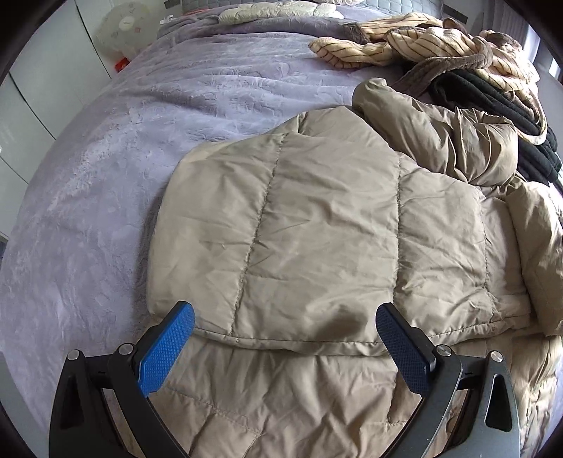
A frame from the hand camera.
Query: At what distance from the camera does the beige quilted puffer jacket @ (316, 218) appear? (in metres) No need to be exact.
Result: 0.14 metres
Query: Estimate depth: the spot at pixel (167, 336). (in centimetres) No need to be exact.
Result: 8 centimetres
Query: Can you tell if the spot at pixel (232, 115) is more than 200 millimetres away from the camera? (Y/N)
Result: Y
